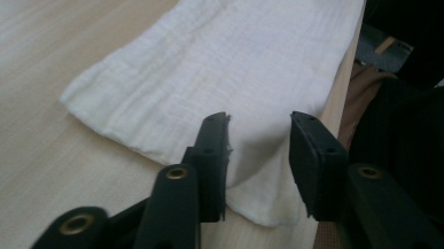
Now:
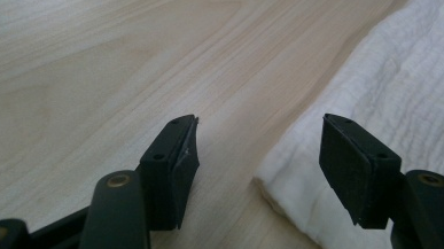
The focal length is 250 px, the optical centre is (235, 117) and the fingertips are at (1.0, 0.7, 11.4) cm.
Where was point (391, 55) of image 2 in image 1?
out of view
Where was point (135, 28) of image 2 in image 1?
out of view
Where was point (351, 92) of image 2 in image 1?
[164, 25]
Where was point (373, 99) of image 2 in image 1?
[189, 28]
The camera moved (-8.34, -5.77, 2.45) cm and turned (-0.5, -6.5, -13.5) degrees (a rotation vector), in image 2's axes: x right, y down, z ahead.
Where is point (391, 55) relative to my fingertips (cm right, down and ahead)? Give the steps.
Match in image 1: out of view, so can't triangulate
Depth: about 18.1 cm
Right of the camera = (x - centre x) * depth / focal length = (391 - 235) * 18.1 / 250 = 11.3 cm
Down from the camera = (y - centre y) * depth / focal length = (55 - 117) * 18.1 / 250 = -4.5 cm
Offset = (right, down, depth) - fingertips = (11.3, -4.5, 18.1) - (1.0, 0.7, 11.4) = (10.3, -5.2, 6.7) cm
Would the fingertips close on that exact spot? no
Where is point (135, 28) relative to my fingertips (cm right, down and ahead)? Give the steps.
Match in image 1: out of view, so can't triangulate
Depth: about 14.7 cm
Right of the camera = (x - centre x) * depth / focal length = (135 - 235) * 14.7 / 250 = -5.9 cm
Down from the camera = (y - centre y) * depth / focal length = (28 - 117) * 14.7 / 250 = -5.2 cm
Offset = (right, down, depth) - fingertips = (-5.9, -5.2, 14.7) - (1.0, 0.7, 11.4) = (-6.9, -5.9, 3.3) cm
Would the fingertips close on that exact spot? no
